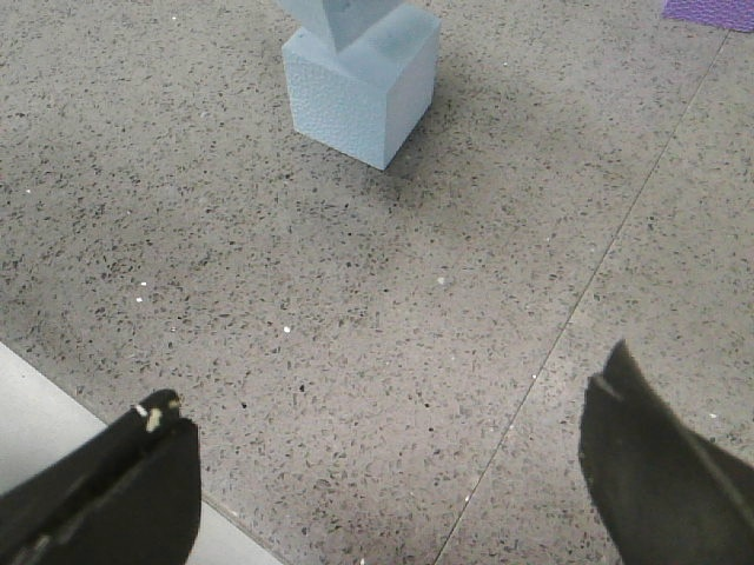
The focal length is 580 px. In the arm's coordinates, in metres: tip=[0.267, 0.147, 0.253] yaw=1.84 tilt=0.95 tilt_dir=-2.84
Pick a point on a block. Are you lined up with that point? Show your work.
Block: pixel (359, 99)
Going straight down, the gripper lands at: (404, 536)
Offset right in the picture ≈ -0.010 m
Offset up in the picture ≈ 0.188 m
Picture right, in the arm's axes = (cos(yaw), sin(yaw)) = (cos(1.84), sin(1.84)) = (-0.266, 0.964)
Picture up, in the arm's axes = (-sin(yaw), cos(yaw)) = (-0.964, -0.266)
Move = offset right * picture right + offset up * picture up = -0.010 * (-0.266, 0.964) + 0.188 * (-0.964, -0.266) = (-0.179, -0.060) m
Goal = tip + move = (0.267, 0.147) + (-0.179, -0.060) = (0.088, 0.087) m
Length of the move = sqrt((-0.179)^2 + (-0.060)^2) = 0.189 m
Lined up (within 0.02 m)? 0.189 >= 0.02, so no
